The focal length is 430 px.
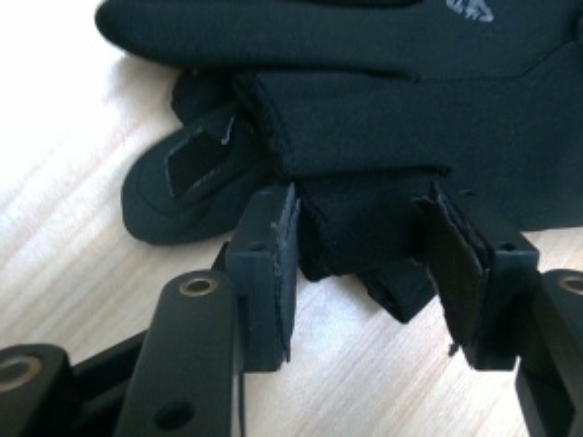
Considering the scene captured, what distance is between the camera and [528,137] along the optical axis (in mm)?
131

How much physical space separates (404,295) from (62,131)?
103 millimetres

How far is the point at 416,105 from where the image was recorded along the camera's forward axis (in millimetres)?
118

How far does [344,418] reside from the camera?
132 millimetres

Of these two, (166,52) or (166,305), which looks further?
(166,52)

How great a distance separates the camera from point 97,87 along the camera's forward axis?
0.12 metres

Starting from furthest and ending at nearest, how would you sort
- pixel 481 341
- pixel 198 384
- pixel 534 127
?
pixel 534 127 → pixel 481 341 → pixel 198 384

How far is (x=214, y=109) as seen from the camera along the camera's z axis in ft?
0.36

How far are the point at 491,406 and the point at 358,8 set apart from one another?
14.0 centimetres

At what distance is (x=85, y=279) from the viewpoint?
0.12m

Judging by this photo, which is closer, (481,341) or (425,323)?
(481,341)

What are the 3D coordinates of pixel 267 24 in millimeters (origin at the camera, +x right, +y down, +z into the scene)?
(-6, -47, 106)

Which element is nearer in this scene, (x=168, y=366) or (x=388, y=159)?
(x=168, y=366)

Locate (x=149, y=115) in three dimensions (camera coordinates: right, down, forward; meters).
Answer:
(-0.039, -0.029, 0.124)

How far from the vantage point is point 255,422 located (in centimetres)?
12.4

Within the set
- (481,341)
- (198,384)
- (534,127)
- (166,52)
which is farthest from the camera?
(534,127)

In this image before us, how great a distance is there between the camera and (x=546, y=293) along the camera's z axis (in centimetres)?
6.8

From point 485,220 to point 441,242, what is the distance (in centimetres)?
1.3

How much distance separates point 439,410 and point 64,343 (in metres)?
0.12

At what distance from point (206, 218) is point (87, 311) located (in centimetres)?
4.2

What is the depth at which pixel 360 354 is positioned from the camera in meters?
0.14

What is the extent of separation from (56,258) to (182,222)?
38mm

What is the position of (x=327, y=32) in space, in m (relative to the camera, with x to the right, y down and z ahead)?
(0.009, -0.048, 0.111)
